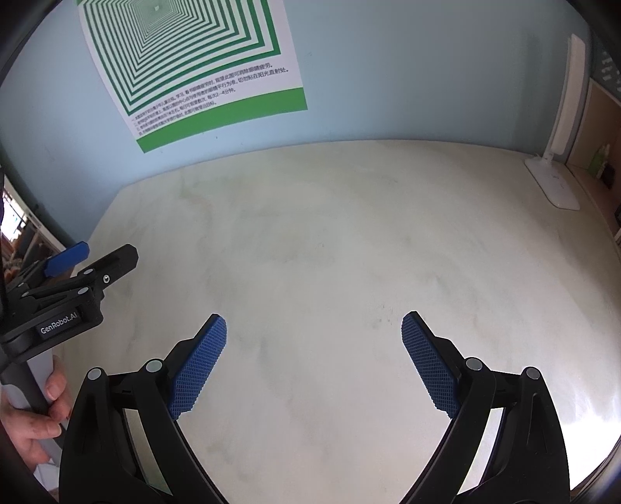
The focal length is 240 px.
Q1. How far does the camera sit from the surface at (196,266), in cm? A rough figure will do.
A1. 32 cm

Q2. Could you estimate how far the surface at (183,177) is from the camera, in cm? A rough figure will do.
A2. 50 cm

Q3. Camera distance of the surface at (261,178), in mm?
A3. 418 mm

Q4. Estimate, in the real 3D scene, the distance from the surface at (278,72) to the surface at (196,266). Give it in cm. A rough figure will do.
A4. 37 cm

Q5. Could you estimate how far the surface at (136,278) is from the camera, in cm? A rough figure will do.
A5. 34 cm

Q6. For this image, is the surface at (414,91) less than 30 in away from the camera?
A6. Yes

